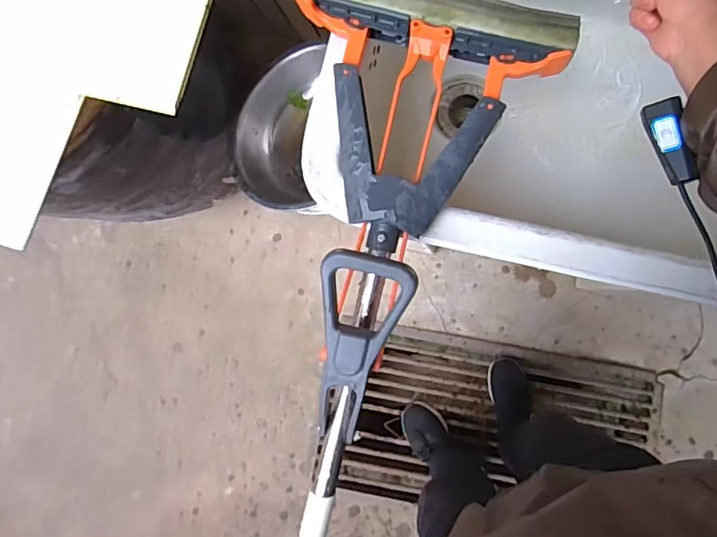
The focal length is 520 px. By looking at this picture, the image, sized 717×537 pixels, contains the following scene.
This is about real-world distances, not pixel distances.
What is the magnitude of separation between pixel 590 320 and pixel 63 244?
1424 millimetres

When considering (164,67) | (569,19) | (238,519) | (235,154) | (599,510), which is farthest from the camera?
(238,519)

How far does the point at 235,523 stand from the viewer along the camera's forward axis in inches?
58.76

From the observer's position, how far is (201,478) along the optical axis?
1.51m

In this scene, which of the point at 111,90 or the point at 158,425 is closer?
the point at 111,90

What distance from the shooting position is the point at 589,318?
1.29 metres

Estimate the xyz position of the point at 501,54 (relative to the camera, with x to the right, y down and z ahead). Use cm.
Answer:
(13.9, -20.8, 46.6)

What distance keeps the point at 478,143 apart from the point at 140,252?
124.3cm

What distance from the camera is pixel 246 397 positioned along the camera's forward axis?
148.9cm

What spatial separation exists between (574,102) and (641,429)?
1.01 meters

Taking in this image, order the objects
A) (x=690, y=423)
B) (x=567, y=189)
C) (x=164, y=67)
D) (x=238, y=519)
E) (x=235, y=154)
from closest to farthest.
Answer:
(x=164, y=67) → (x=567, y=189) → (x=235, y=154) → (x=690, y=423) → (x=238, y=519)

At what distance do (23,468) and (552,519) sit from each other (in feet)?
5.51

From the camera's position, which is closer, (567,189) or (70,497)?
(567,189)

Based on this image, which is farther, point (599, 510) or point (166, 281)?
point (166, 281)

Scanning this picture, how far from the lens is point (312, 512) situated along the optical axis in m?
0.53

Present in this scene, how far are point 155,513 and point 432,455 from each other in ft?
2.40

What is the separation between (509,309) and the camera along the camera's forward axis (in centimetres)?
132.8

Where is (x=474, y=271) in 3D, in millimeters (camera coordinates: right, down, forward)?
(312, 3, 1333)

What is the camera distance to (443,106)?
28.23 inches

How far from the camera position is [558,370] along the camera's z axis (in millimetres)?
1327

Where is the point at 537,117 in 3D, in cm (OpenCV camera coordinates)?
(25.2, -21.0, 67.2)

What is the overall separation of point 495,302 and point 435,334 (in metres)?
0.18

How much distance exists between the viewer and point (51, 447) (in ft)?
5.23
